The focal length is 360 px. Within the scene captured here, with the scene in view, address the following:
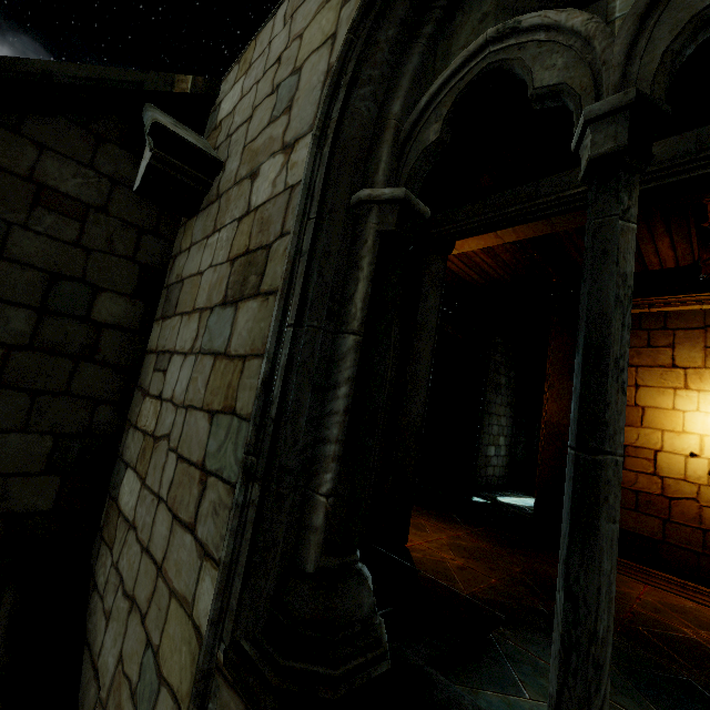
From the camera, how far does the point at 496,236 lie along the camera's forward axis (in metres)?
5.20

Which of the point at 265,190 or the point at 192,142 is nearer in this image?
the point at 265,190

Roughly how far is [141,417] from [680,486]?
25.3 ft

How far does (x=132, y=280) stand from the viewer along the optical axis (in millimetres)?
3660

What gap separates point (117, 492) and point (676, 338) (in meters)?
8.41

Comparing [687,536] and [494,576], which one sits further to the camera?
[687,536]

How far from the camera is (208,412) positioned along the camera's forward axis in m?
2.28

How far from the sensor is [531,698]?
2.65m

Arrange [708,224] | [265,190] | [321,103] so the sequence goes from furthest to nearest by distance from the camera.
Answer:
[708,224], [265,190], [321,103]

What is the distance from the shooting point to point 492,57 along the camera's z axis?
1.66m

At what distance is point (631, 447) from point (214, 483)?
23.3ft

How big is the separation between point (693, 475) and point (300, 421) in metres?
7.02

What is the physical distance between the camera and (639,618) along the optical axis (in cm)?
430

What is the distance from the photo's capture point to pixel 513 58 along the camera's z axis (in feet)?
5.12

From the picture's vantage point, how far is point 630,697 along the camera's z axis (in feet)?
9.36

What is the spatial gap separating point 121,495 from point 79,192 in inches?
112

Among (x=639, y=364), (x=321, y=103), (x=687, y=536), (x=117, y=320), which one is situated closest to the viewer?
(x=321, y=103)

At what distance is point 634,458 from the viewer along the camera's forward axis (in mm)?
6156

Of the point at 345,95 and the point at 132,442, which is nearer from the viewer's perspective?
the point at 345,95

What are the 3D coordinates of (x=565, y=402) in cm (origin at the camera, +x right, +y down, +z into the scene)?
(402, 90, 678)

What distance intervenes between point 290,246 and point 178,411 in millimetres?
1607

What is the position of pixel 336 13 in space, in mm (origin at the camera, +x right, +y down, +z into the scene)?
(-119, -2220, 2311)

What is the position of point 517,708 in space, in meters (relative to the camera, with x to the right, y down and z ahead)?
(1.16, 2.51, 2.53)
